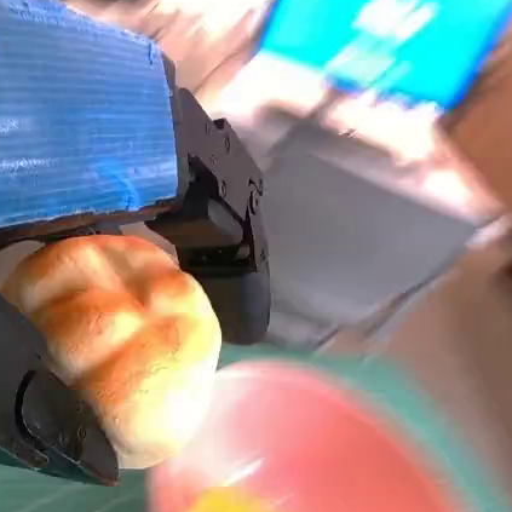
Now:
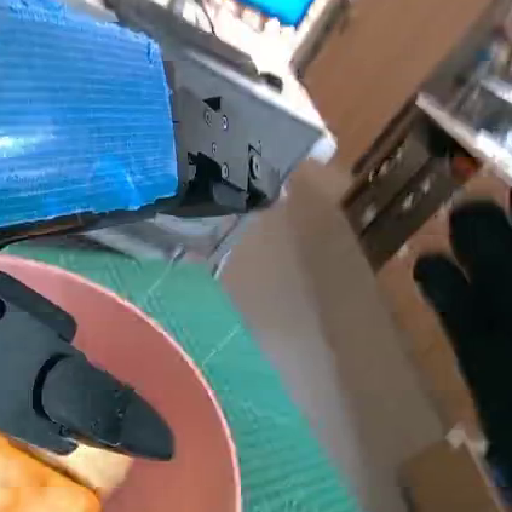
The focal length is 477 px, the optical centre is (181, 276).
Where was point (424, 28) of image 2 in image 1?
out of view
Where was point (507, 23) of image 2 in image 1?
out of view
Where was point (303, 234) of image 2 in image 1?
[447, 307]
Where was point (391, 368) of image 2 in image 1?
out of view
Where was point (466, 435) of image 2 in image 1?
out of view
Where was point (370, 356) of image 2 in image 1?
out of view
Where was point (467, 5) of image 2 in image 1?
out of view
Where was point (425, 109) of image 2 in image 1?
out of view
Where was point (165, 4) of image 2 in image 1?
[309, 112]
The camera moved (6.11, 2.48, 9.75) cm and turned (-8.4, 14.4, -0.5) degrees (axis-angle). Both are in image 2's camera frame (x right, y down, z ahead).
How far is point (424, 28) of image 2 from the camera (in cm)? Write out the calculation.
Match in image 1: out of view, so can't triangulate
Estimated depth ≈ 315.3 cm
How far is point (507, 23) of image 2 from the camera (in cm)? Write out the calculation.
Match in image 1: out of view, so can't triangulate
Estimated depth ≈ 275.0 cm
